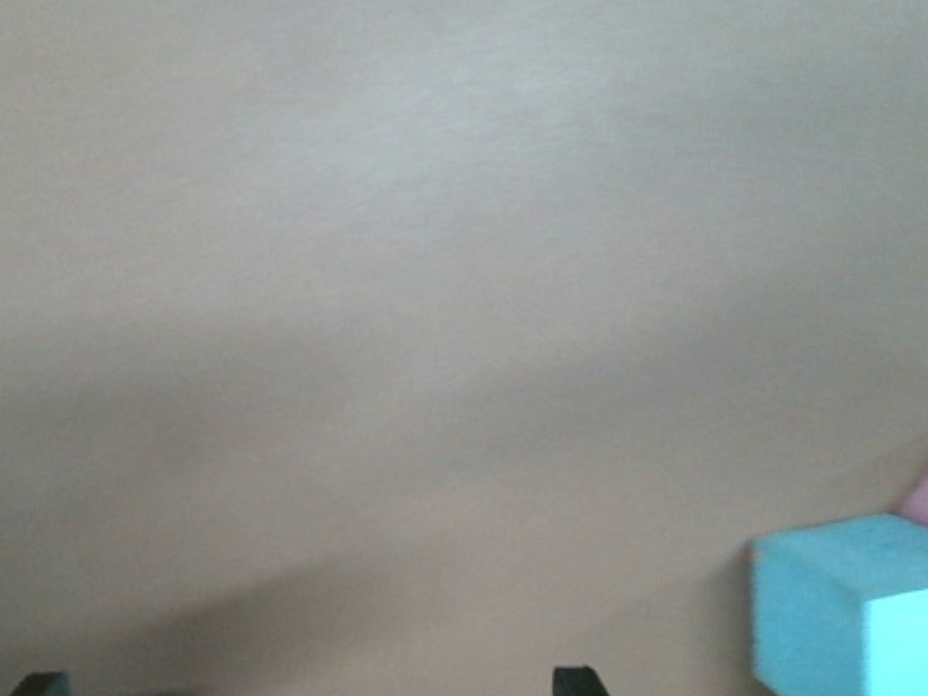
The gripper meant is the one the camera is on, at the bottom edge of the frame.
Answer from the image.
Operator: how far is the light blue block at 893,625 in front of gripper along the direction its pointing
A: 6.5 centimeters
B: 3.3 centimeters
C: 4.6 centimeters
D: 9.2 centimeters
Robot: D
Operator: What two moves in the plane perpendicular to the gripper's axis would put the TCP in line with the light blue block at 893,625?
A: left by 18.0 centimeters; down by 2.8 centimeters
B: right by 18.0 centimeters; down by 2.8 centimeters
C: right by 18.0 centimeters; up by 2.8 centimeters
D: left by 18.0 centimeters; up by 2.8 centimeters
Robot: B
